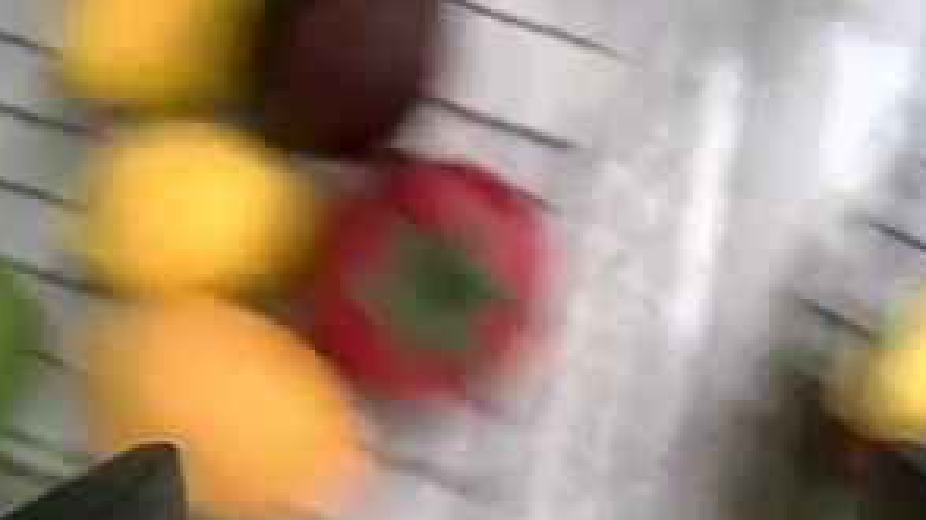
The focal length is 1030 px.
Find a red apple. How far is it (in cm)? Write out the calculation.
Pixel: (433, 285)
Edge pixels: (322, 233), (538, 337)
Span in pixels = √((538 − 322)² + (337 − 233)²) = 240 px
Physical span ≈ 6.3 cm
Distance from the camera = focal length × physical span / span in pixels = 1030 × 6.3 / 240 = 27.0 cm
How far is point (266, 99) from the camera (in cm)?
30.4
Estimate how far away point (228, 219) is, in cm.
27.1
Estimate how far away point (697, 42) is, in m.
0.38
